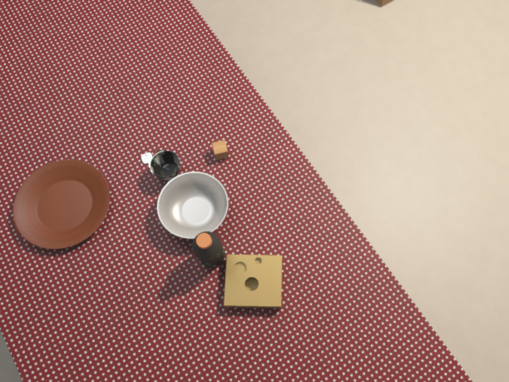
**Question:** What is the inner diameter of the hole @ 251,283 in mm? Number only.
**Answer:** 31

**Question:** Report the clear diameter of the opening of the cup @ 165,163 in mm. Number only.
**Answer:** 65

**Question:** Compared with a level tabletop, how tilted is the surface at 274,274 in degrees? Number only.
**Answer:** 0

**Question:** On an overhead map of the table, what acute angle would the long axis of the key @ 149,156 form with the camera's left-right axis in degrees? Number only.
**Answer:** 67

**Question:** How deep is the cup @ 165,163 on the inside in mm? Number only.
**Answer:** 46

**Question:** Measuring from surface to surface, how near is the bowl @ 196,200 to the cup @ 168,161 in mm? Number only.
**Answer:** 7

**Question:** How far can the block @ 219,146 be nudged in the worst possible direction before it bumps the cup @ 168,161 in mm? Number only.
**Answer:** 82

